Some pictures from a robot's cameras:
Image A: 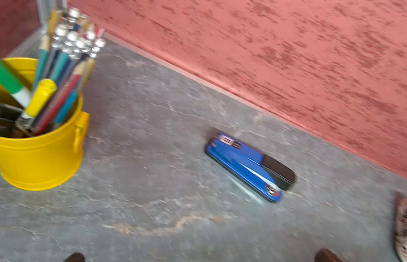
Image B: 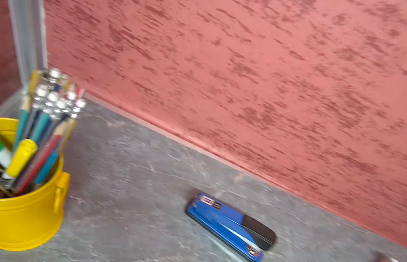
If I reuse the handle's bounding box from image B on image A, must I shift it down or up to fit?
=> Up
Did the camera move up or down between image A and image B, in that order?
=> Up
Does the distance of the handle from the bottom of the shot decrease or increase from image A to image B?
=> Decrease
